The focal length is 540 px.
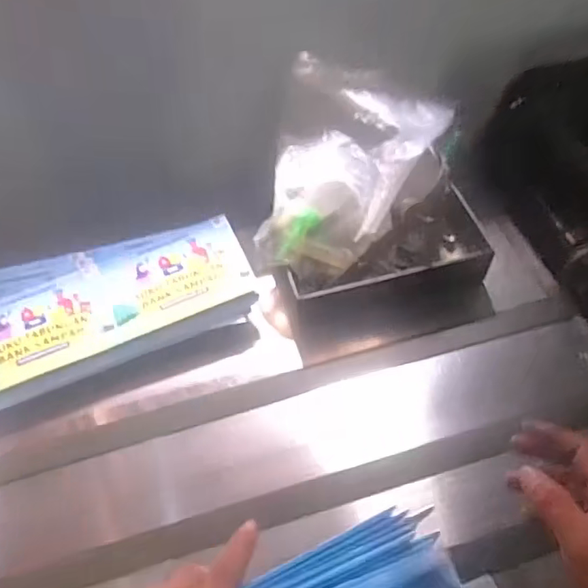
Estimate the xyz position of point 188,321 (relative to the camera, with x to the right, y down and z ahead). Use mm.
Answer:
(-114, 30, 583)

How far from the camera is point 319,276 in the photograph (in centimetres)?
61.1

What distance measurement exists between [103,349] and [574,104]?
617mm

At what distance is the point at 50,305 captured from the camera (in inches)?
22.81

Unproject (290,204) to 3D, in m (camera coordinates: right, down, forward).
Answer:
(-0.004, -0.098, 0.604)

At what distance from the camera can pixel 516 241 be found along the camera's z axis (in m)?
0.672

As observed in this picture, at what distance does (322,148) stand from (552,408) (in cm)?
37.6

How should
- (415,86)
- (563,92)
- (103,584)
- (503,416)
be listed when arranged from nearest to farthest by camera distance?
1. (103,584)
2. (503,416)
3. (563,92)
4. (415,86)

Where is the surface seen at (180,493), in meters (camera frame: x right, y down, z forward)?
(-0.110, 0.194, 0.516)

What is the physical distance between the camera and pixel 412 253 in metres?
0.630

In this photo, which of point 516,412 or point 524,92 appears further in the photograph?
point 524,92

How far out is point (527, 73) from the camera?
0.697 meters

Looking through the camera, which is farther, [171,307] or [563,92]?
[563,92]

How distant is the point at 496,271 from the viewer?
65.5cm

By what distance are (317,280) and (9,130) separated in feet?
1.491

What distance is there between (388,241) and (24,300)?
0.402 meters

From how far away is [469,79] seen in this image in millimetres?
733

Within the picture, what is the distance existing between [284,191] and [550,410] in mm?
367

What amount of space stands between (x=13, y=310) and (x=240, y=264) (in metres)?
0.247

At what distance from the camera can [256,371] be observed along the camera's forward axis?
574mm

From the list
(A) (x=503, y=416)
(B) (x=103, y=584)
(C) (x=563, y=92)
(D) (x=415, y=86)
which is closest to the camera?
(B) (x=103, y=584)

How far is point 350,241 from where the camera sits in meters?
0.597

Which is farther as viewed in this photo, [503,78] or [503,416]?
[503,78]
